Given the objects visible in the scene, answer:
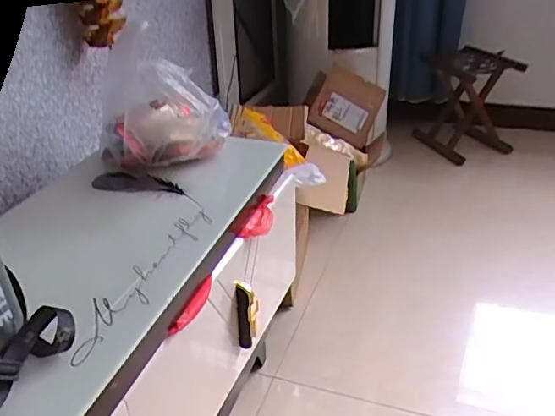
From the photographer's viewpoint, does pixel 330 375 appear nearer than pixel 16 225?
No

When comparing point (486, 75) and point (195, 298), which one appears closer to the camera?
point (195, 298)

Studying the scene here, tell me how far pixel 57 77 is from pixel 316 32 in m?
0.798

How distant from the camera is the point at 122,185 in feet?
2.831

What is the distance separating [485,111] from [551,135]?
12.92 inches

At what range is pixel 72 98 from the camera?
3.369ft

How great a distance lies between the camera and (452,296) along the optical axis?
148.5 cm

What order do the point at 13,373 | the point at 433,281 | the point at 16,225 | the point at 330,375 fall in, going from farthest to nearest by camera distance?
the point at 433,281 → the point at 330,375 → the point at 16,225 → the point at 13,373

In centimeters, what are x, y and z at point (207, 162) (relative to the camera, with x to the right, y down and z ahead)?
(-12.1, -7.9, 93.9)

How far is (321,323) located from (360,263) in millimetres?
303

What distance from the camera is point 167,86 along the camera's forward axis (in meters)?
0.800

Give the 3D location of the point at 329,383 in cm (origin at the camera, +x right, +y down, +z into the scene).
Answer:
(10.1, 34.2, 105.1)

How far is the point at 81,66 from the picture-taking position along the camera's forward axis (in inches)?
40.81

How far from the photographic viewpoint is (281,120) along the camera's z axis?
4.640 ft

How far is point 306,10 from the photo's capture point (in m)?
1.472

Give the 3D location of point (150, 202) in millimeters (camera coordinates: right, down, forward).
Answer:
(-193, -8, 818)

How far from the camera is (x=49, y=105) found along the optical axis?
38.45 inches

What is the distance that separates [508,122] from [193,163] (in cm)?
167.2

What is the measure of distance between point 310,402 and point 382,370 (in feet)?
0.628

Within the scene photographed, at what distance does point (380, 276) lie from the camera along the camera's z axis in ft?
4.723

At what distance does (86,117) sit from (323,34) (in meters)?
0.751

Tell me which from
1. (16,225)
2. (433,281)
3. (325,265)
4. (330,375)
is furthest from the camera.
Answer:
(433,281)

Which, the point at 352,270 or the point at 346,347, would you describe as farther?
the point at 352,270
